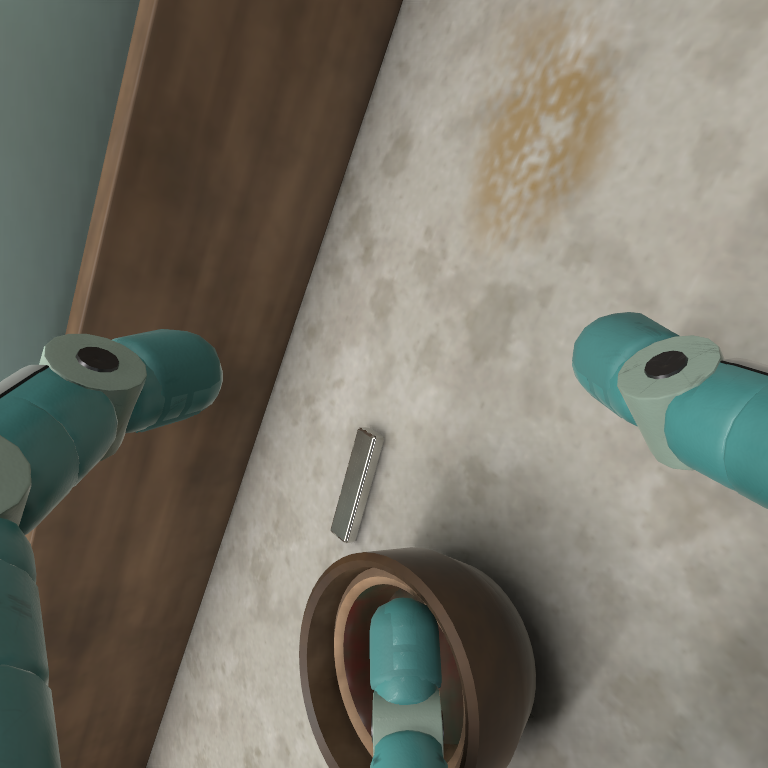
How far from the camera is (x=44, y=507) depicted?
0.079 meters

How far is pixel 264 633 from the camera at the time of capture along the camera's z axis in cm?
27.4

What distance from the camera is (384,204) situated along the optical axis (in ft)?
0.773

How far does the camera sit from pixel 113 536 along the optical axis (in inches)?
10.36

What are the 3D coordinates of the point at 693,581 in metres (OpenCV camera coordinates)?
(0.076, 0.049, 0.146)

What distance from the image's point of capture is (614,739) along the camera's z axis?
15.7cm

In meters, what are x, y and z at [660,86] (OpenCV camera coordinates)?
(0.075, -0.080, 0.160)

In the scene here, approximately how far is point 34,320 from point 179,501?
10.0 centimetres

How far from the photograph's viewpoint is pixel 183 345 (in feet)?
0.373

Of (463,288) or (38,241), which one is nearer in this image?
(463,288)

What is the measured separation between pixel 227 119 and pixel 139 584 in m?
0.213

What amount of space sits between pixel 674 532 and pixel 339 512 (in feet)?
0.406

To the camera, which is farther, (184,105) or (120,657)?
(120,657)

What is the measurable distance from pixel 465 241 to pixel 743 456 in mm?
141

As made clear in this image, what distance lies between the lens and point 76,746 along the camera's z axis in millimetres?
306

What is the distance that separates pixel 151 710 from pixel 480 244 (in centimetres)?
30.8

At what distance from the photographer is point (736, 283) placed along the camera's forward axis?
0.144 metres

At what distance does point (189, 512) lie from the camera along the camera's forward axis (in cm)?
28.4

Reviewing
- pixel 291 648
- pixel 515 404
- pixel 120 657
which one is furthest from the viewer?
pixel 120 657

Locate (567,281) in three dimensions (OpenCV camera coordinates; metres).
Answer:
(0.054, -0.030, 0.176)

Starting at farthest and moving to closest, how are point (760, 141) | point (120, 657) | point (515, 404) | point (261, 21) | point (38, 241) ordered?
point (120, 657) > point (38, 241) > point (261, 21) > point (515, 404) > point (760, 141)

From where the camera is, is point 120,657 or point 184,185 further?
point 120,657

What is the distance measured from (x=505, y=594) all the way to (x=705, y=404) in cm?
10.9
